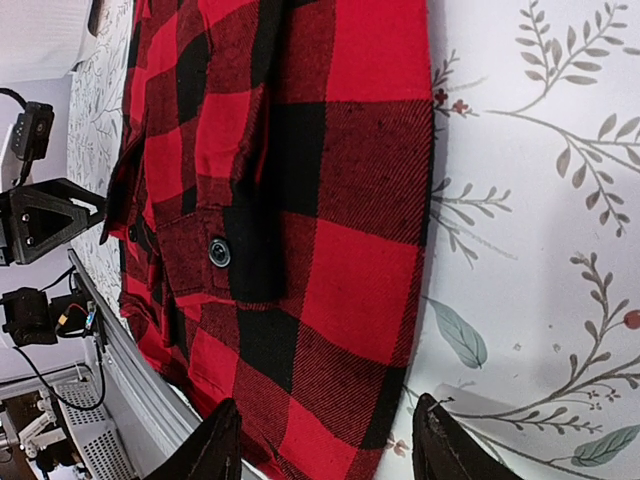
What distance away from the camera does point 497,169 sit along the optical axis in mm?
80

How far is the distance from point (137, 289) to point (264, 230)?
192 mm

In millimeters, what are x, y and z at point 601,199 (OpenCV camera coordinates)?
(67, -9, 63)

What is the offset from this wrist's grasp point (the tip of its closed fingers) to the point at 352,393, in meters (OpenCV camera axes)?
(0.009, 0.002, 0.017)

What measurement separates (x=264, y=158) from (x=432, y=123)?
61mm

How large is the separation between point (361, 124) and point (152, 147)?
12.3 cm

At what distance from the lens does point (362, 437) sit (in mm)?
109

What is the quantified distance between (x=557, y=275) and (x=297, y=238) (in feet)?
0.281

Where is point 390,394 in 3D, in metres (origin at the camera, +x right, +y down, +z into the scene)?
(0.023, 0.053, 0.106)

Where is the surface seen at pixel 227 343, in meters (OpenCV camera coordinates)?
(-0.049, 0.055, 0.168)

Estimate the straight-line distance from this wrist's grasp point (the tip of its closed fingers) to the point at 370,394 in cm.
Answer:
2.0

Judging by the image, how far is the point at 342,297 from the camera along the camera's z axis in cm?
11.1

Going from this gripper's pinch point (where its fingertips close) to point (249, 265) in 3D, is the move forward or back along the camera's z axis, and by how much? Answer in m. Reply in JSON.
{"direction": "forward", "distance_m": 0.029}

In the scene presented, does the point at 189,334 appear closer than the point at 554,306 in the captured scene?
No

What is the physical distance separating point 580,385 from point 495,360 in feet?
0.089

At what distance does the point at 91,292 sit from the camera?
1.458 feet

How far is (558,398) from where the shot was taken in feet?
0.238

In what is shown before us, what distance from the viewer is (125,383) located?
0.377m

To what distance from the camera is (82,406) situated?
587 millimetres

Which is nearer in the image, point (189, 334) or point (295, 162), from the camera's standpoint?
point (295, 162)

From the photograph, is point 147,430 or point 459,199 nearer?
point 459,199

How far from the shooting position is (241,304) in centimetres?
12.6

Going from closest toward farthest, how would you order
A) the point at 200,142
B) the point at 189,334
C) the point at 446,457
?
the point at 446,457, the point at 200,142, the point at 189,334

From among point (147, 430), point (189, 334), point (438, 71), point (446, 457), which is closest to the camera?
point (446, 457)

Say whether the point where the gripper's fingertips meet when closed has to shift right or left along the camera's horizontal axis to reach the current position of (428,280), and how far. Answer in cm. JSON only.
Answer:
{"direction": "right", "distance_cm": 3.0}

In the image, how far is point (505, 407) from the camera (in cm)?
8.3

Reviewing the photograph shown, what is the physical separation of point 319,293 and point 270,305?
25mm
